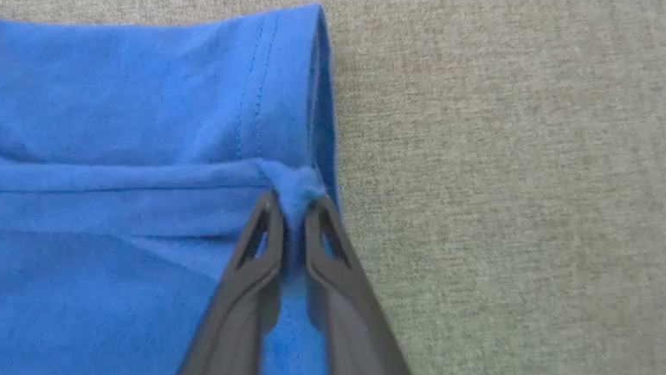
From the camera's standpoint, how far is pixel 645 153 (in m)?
0.14

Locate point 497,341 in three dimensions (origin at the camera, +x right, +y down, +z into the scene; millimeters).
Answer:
(48, 45, 129)

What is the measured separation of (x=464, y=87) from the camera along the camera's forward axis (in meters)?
0.14

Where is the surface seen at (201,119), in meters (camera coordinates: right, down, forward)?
(-0.040, -0.021, 0.127)

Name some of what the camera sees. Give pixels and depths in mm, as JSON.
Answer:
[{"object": "garment", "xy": [3, 184], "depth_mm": 115}]

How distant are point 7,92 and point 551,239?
0.17m

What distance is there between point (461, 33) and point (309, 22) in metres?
0.05

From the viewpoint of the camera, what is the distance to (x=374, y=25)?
0.467 feet

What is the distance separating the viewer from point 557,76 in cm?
14.3

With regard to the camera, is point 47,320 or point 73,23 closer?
point 47,320

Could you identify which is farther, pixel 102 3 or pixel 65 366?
pixel 102 3

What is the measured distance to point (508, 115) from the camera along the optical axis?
13.9cm

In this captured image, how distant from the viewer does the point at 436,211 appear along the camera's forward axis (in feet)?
0.43

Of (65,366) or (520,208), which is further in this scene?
(520,208)

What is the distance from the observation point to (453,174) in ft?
0.44

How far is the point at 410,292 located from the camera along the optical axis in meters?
0.13

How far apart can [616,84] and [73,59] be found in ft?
0.58

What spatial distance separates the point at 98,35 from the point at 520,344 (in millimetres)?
162
